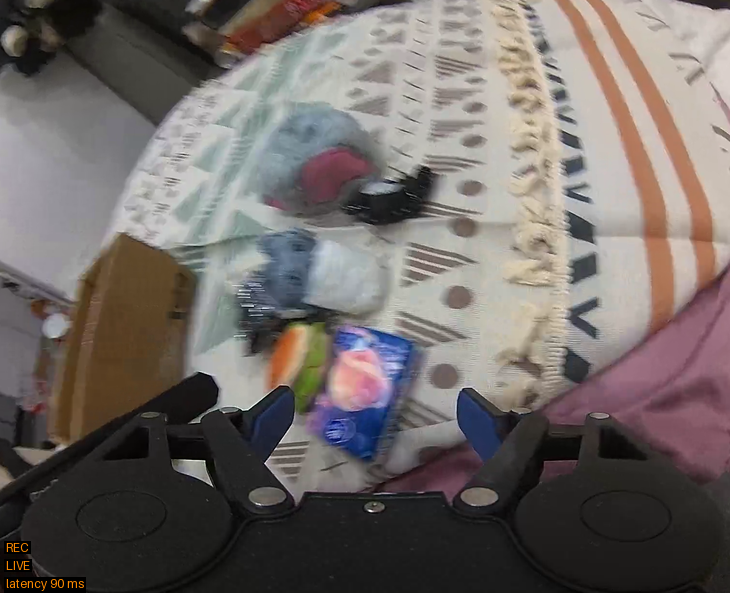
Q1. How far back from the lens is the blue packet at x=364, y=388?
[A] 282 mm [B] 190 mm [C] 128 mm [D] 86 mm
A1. [B] 190 mm

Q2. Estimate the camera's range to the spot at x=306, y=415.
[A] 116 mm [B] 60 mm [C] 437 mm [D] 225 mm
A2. [D] 225 mm

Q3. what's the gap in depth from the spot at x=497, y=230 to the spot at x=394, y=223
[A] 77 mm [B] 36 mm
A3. [B] 36 mm

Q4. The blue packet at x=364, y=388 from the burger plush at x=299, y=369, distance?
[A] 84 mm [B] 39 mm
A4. [B] 39 mm

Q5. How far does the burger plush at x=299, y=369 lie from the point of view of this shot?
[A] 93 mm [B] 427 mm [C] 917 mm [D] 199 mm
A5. [D] 199 mm

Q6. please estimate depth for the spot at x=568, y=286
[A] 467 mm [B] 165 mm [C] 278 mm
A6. [B] 165 mm

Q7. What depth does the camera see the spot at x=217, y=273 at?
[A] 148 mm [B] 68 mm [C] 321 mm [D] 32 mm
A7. [C] 321 mm

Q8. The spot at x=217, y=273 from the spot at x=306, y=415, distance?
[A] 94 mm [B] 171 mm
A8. [B] 171 mm

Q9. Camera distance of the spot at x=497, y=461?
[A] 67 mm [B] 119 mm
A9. [A] 67 mm

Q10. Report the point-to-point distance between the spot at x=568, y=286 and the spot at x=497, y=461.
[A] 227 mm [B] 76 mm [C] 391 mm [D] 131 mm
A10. [D] 131 mm

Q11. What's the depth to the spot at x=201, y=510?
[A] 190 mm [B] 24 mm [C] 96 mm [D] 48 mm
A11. [D] 48 mm

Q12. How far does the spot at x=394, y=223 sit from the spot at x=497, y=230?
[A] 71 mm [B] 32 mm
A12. [A] 71 mm

